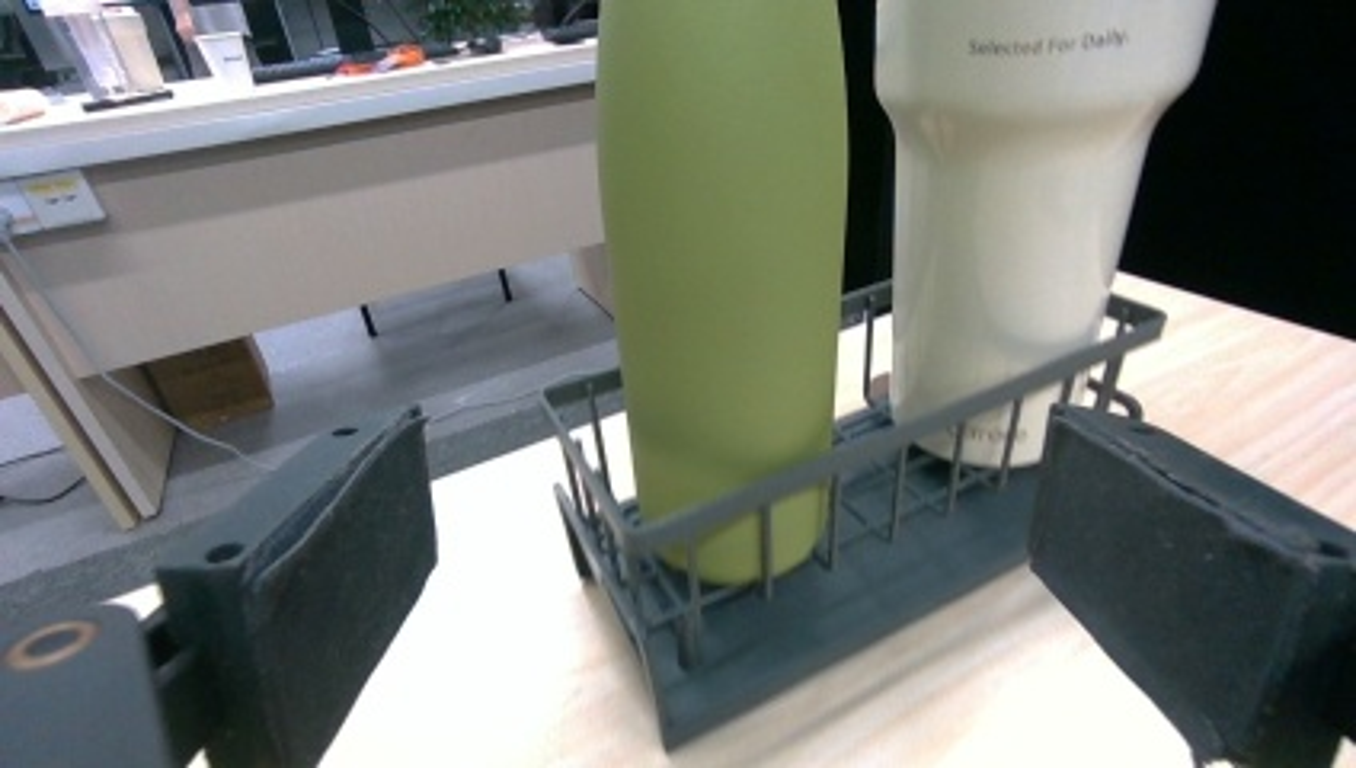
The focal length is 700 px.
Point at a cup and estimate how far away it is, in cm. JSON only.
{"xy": [222, 43], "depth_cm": 120.8}
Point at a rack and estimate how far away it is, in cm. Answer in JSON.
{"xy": [929, 516], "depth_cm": 29.9}
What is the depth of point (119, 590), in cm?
123.9
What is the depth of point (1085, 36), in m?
0.192
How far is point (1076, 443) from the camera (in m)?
0.087
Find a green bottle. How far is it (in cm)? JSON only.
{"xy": [721, 104], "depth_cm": 15.7}
